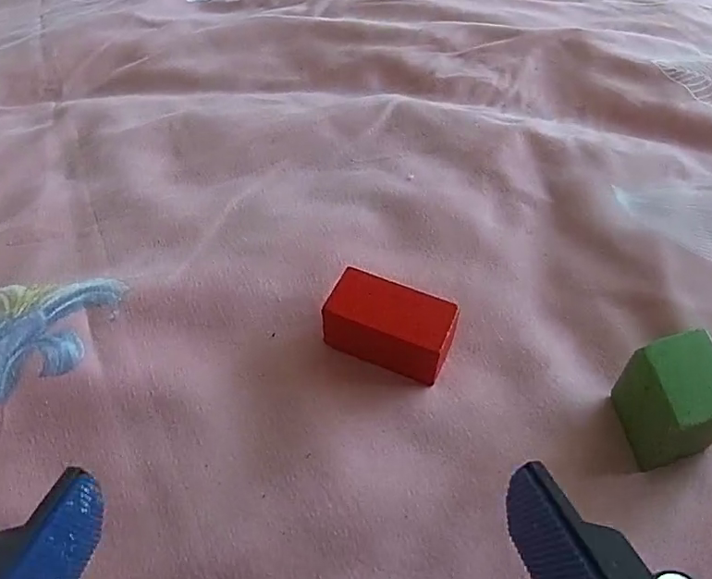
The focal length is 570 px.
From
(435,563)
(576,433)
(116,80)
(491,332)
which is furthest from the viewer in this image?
(116,80)

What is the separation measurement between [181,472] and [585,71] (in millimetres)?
302

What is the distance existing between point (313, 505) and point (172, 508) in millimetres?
41

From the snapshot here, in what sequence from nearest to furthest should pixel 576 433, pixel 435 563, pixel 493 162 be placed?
pixel 435 563 → pixel 576 433 → pixel 493 162

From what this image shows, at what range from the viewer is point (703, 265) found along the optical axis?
0.196 m

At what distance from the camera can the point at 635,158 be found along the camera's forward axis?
0.244m

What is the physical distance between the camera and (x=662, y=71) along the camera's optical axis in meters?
0.293

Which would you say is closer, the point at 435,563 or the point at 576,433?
the point at 435,563

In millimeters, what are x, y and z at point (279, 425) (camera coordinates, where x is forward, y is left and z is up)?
(166, 23, -41)

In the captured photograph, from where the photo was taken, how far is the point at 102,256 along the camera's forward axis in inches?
8.31

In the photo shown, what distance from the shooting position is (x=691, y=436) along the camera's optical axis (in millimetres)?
138

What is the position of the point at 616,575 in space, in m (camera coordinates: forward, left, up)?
(0.073, -0.041, -0.043)

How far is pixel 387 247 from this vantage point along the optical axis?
212 millimetres

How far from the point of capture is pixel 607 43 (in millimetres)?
318

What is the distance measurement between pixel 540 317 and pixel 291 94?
0.191 meters

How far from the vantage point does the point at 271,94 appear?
30.5 centimetres

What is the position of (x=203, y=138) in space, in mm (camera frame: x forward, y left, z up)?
(269, 75, 77)

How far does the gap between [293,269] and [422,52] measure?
0.618 ft

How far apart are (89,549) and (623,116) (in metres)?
0.307

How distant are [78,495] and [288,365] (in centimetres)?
9.2

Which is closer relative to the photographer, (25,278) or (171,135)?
(25,278)

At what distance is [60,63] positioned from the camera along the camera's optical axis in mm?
380

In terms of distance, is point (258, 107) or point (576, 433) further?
point (258, 107)
